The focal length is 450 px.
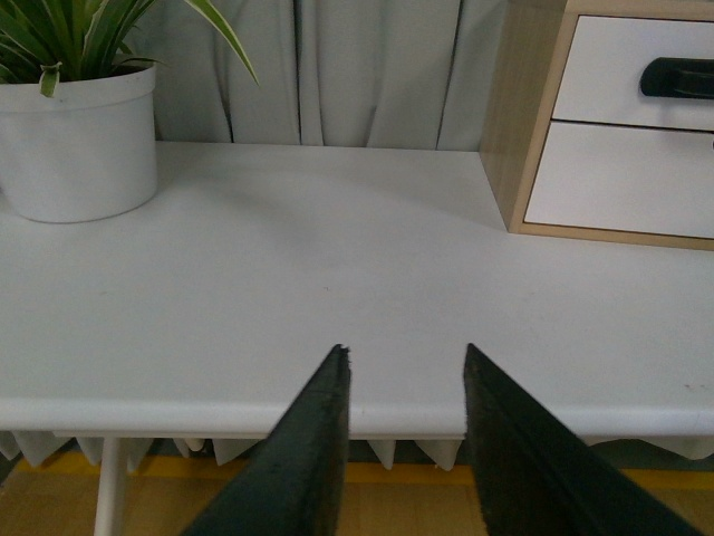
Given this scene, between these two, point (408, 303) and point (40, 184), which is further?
point (40, 184)

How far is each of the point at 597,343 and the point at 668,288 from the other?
0.115 meters

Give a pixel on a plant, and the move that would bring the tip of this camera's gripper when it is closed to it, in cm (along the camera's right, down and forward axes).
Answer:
(78,141), offset (-25.7, -13.7, 29.0)

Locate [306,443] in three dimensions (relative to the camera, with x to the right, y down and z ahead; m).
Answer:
(-0.008, 0.026, 0.068)

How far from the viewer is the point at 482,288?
370mm

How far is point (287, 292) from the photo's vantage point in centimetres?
36.1

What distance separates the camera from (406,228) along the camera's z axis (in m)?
0.458

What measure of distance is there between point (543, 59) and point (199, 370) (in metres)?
0.367

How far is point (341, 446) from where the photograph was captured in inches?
3.29

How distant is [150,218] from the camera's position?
0.461 meters

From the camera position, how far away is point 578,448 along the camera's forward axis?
0.067 meters

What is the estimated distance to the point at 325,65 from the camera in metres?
0.588

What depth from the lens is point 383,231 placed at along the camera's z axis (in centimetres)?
45.3

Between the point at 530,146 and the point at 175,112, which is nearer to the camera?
the point at 530,146

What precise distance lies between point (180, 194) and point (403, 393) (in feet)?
1.213

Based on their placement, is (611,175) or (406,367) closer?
(406,367)

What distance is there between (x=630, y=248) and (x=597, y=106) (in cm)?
14.7

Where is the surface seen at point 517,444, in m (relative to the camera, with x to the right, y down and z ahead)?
(0.026, 0.028, 0.072)
